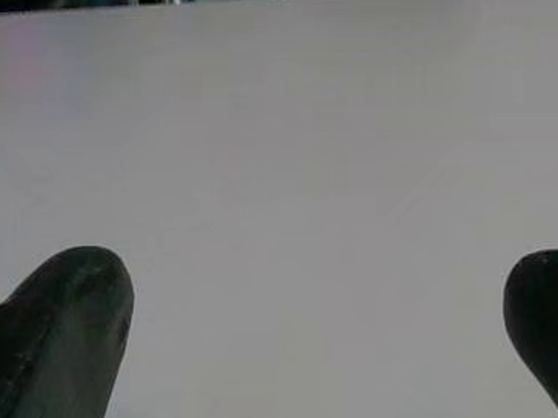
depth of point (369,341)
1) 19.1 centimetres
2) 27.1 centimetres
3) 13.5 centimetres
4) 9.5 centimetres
1
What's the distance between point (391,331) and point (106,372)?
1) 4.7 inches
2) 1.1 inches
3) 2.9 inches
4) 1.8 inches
1
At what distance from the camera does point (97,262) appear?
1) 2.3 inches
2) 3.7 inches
2
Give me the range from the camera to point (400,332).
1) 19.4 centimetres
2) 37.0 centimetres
1
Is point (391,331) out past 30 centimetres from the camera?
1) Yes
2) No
2
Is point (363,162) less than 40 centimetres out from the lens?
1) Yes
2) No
1
